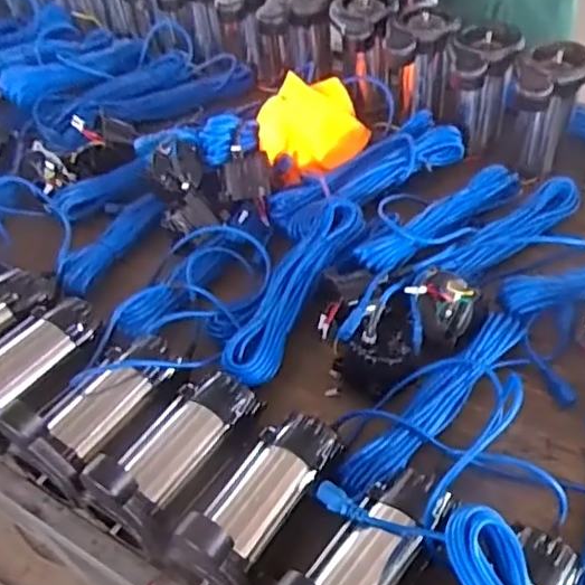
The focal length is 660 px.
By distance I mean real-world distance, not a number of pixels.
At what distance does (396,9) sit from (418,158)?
0.296 metres

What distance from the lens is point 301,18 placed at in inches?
52.64

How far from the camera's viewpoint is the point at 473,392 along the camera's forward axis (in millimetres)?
852

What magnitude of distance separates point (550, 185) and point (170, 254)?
62.9 centimetres

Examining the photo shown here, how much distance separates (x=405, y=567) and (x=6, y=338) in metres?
0.644

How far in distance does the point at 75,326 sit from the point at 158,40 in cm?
83.6

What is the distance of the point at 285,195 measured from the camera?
1132 millimetres

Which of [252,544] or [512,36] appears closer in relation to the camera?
[252,544]

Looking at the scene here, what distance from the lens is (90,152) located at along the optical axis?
1.315 m

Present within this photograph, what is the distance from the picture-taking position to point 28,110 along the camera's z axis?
1424 millimetres

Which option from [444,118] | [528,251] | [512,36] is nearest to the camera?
[528,251]

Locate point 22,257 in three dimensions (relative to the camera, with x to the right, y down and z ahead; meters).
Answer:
(-0.473, -0.048, 1.233)

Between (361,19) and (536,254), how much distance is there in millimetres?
519

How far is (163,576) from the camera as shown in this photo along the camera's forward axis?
0.732 meters

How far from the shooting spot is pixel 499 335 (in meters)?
0.885

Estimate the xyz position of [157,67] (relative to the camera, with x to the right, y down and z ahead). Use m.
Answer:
(-0.285, -0.461, 1.575)

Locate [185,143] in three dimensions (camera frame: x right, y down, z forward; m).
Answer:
(-0.171, -0.227, 1.159)

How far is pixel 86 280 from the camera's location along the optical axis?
1088 millimetres

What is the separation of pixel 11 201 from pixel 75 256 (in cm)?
22.6

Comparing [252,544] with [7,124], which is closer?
[252,544]

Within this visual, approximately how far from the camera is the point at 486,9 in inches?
55.70

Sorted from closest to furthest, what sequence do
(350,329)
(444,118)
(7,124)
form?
(350,329)
(444,118)
(7,124)

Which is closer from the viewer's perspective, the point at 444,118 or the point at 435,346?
the point at 435,346
